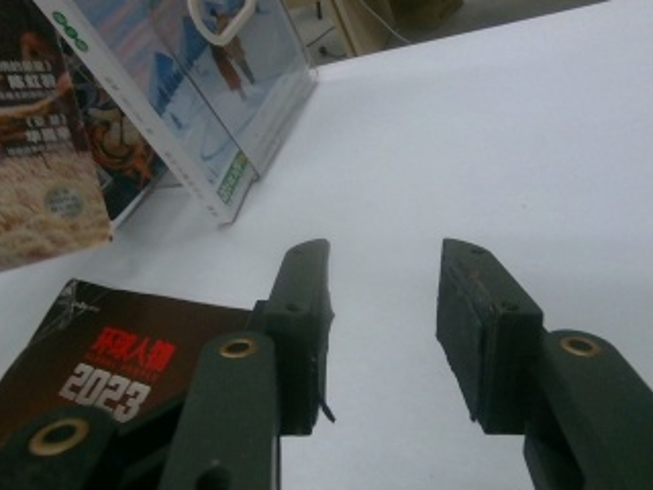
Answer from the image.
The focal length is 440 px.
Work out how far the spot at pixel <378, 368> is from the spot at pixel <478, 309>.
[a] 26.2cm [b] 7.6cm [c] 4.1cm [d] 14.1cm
[d] 14.1cm
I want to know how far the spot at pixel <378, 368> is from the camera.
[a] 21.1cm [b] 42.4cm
[a] 21.1cm
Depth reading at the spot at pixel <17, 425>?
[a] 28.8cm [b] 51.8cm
[a] 28.8cm
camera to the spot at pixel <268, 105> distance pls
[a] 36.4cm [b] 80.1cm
[a] 36.4cm
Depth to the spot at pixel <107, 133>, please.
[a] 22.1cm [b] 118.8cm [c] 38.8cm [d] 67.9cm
[c] 38.8cm
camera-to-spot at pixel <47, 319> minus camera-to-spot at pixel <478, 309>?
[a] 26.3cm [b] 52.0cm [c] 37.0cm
[a] 26.3cm
